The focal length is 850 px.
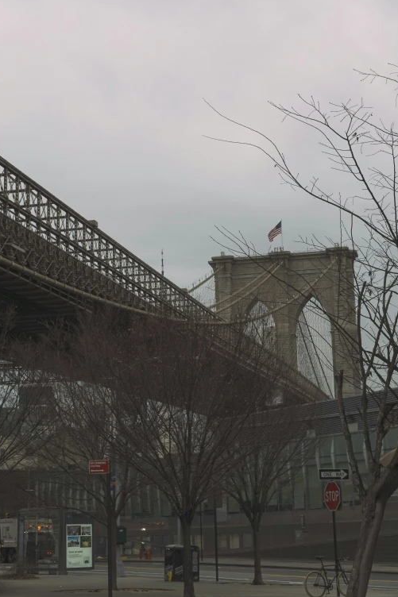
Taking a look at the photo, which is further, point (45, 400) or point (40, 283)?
point (40, 283)

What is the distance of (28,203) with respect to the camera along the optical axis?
44.6m

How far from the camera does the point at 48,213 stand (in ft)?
154

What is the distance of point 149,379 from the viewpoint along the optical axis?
2184 cm

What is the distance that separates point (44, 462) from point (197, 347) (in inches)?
534

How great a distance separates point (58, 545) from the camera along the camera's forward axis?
33.9 meters

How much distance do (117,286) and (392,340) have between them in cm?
4518

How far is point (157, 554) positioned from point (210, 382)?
38879 millimetres

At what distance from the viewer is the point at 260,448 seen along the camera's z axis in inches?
1078

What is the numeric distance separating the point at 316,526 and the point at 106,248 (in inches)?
938

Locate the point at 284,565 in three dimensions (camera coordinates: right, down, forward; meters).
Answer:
(3.96, 12.35, 39.14)

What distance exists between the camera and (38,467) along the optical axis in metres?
35.1

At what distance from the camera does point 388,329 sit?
1141 cm

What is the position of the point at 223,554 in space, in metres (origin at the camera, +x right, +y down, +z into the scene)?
(1.44, 14.94, 49.41)

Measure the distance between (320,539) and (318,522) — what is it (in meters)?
0.97

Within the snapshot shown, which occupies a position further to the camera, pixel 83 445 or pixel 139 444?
pixel 83 445

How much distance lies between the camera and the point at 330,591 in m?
23.3

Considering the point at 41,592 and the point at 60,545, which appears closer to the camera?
the point at 41,592

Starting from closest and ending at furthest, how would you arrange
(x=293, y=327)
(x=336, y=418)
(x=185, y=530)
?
(x=185, y=530) < (x=336, y=418) < (x=293, y=327)

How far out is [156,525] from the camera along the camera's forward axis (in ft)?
191

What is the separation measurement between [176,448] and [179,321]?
7827 millimetres

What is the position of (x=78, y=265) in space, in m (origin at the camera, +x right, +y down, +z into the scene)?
(-7.30, -1.99, 51.13)

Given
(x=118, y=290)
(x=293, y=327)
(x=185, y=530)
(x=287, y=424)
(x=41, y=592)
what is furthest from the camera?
(x=293, y=327)
